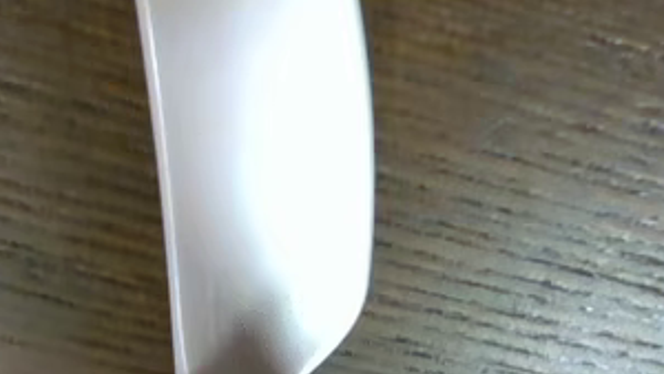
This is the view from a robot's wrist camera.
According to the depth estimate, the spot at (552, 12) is 0.07 m from the camera.
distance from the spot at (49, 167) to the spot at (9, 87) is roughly 0.01 m
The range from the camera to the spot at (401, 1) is 0.07 m.
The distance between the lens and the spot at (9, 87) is 0.07 m.
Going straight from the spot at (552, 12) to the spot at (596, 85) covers 0.01 m.
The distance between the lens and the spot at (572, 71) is 0.07 m.
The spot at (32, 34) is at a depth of 0.07 m.
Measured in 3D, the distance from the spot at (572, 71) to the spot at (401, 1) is 0.02 m.
